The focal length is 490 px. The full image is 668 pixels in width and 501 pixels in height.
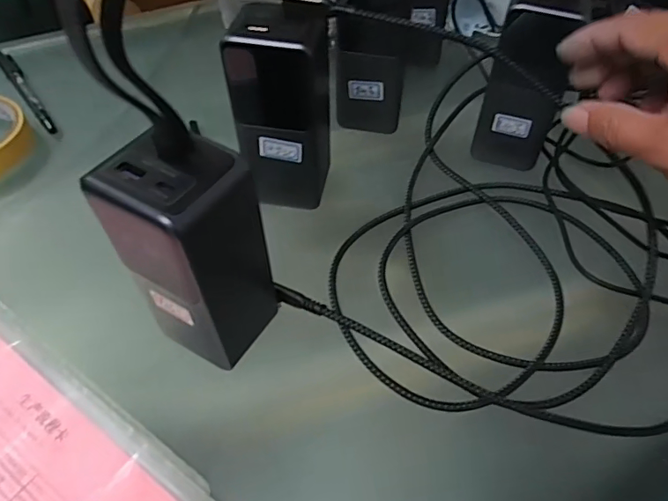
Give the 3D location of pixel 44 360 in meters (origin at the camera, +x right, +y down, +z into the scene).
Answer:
(-0.160, 0.062, 0.294)

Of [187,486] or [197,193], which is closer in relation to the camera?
[197,193]

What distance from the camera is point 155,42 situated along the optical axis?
53.0cm

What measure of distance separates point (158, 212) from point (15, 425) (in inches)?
6.48

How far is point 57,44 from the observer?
0.50 m

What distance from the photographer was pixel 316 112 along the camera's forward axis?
347mm

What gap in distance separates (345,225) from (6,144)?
0.869 ft

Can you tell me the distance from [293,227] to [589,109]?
0.24 meters

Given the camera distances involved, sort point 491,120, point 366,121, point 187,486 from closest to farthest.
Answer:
point 187,486 → point 491,120 → point 366,121

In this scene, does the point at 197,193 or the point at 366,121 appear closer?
the point at 197,193

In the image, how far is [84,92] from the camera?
0.46 m

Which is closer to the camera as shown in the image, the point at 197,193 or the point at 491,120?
the point at 197,193

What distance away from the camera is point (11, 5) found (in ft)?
6.42

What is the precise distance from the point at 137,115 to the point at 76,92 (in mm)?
65

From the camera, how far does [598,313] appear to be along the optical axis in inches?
15.38

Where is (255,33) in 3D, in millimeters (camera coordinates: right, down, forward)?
(-42, -121, 276)

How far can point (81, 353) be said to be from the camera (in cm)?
30.0

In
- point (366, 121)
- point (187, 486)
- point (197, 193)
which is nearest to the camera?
point (197, 193)

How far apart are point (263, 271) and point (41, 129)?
267 millimetres

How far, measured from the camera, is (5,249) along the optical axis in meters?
0.35

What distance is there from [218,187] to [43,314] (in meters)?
0.18

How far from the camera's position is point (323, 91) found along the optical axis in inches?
13.33

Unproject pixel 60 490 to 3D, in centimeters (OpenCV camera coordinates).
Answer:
(-13.0, 11.5, 25.2)
